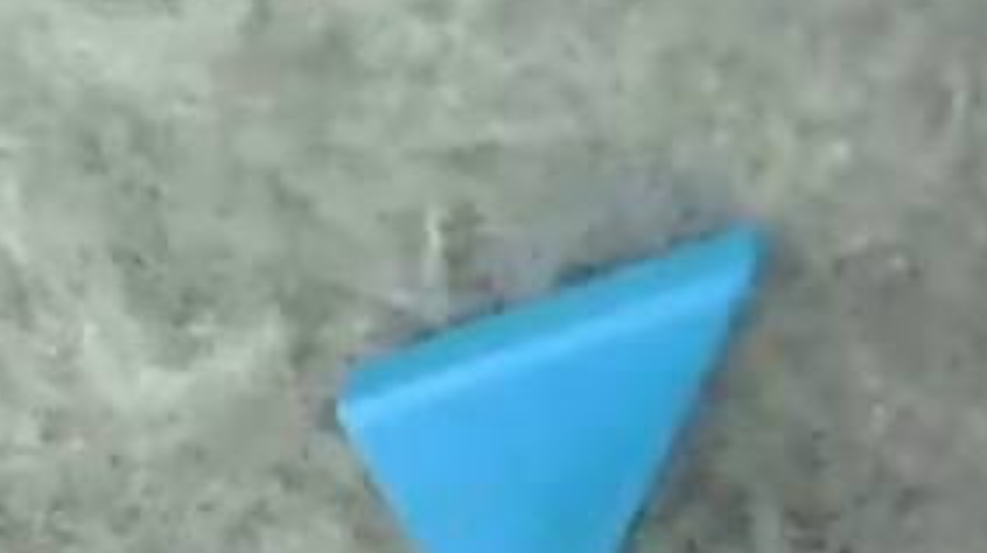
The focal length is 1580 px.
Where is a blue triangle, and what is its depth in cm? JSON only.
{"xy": [558, 432], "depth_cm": 12.3}
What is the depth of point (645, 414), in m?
0.120
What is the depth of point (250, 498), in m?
0.144
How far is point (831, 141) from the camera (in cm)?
11.7
